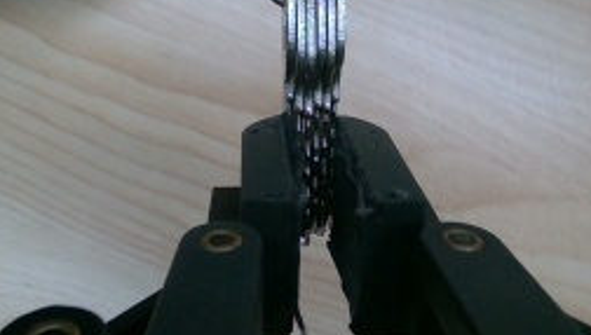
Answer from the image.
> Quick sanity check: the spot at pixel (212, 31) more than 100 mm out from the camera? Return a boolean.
true
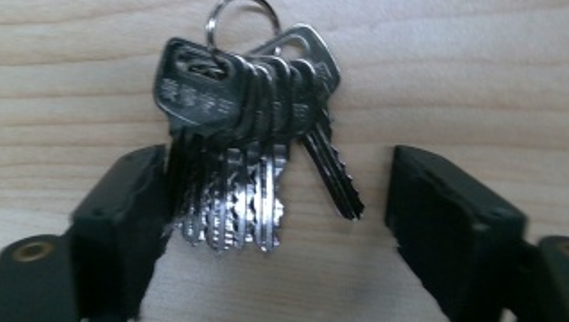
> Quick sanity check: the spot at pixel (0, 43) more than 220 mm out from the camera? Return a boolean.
false
